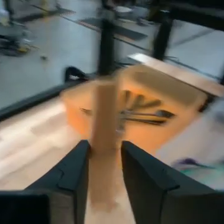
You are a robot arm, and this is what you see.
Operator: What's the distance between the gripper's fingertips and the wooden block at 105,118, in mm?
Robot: ~17mm
